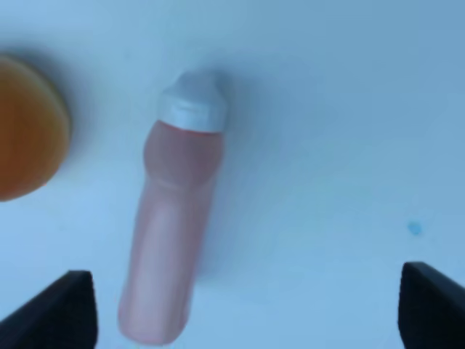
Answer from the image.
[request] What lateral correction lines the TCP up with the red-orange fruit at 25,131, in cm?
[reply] Left 8.1 centimetres.
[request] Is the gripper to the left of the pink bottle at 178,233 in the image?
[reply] No.
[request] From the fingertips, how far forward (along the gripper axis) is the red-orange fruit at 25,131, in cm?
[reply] 6.0 centimetres.
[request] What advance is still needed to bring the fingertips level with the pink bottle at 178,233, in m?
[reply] 0.052 metres.
